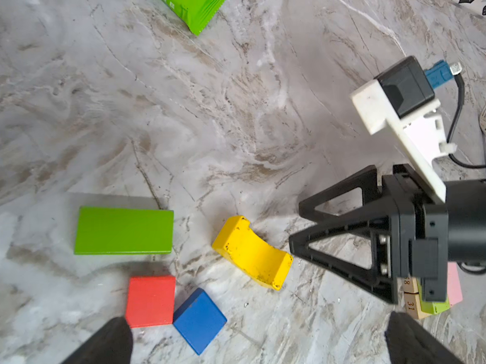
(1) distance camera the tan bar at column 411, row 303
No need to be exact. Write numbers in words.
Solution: Thirty-two centimetres.
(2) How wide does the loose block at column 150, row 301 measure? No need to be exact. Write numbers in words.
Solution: Three centimetres.
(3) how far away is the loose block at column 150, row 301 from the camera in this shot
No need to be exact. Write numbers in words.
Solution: Nineteen centimetres.
